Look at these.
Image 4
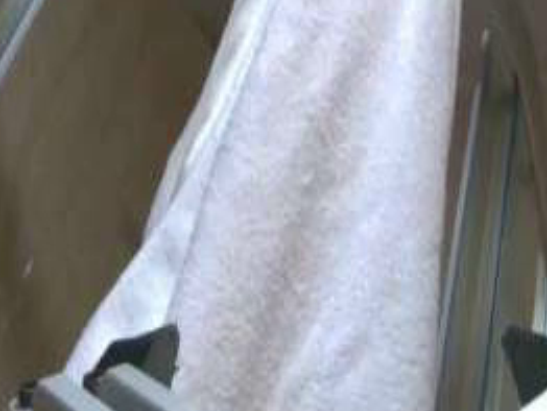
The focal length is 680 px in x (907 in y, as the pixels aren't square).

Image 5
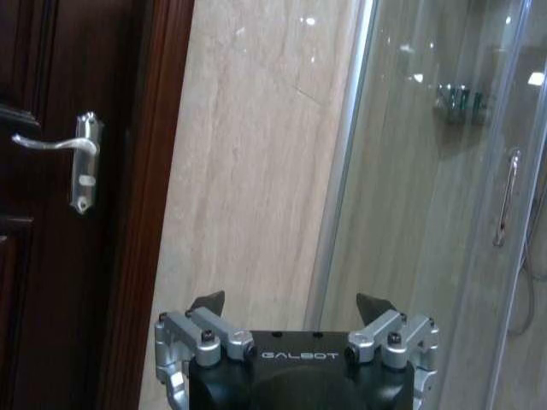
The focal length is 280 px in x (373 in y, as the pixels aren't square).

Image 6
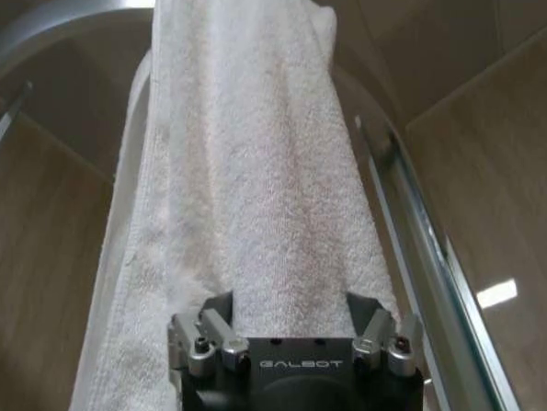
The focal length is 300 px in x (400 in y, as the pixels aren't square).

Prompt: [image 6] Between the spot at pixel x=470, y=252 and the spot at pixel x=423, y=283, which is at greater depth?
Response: the spot at pixel x=470, y=252

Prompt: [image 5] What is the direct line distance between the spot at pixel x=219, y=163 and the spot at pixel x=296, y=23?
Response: I get 0.354 m.

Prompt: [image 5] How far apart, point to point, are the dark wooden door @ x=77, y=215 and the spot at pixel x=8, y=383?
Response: Estimated: 0.262 m.

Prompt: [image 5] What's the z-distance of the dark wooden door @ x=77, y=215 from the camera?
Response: I'd estimate 0.538 m.

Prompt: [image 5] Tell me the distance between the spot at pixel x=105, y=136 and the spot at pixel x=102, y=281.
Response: roughly 0.215 m

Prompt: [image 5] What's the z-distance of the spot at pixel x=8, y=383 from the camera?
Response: Depth: 0.518 m.

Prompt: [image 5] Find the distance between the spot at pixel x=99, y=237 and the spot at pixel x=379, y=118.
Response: My estimate is 0.738 m.

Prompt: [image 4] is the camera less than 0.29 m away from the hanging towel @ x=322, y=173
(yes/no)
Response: no

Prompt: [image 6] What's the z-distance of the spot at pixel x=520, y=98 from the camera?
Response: Its depth is about 0.828 m.

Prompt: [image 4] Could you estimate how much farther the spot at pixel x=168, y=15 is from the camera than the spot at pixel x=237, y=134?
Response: The spot at pixel x=168, y=15 is 1.085 m farther back.

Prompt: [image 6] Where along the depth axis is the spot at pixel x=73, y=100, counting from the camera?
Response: 0.855 m.

